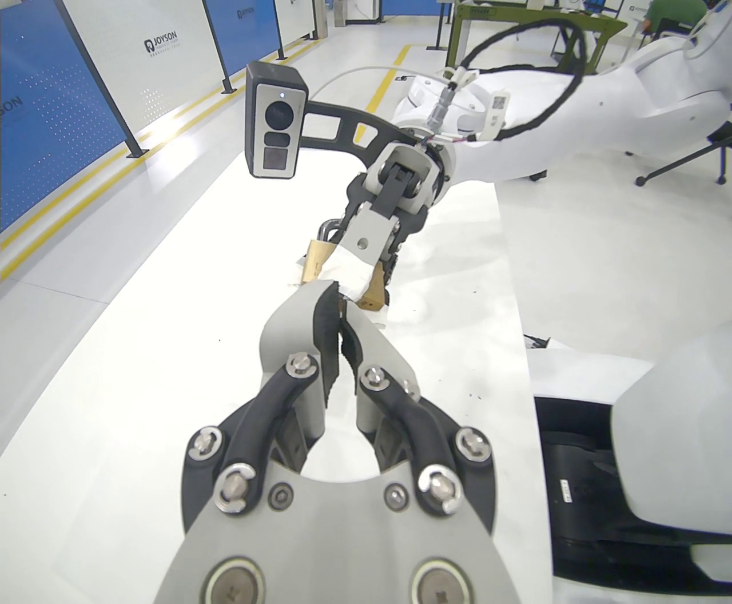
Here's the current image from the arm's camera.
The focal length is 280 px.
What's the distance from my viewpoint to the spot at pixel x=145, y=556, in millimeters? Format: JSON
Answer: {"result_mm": 224}
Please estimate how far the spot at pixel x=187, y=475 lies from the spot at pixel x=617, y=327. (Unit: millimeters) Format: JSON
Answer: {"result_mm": 1508}
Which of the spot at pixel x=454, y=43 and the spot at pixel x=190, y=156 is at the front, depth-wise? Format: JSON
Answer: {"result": "spot at pixel x=454, y=43"}
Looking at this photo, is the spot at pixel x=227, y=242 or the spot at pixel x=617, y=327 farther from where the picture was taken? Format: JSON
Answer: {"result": "spot at pixel x=617, y=327"}
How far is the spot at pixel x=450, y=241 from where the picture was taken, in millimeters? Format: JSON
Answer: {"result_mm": 448}
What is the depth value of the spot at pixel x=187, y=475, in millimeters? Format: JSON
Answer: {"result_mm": 65}
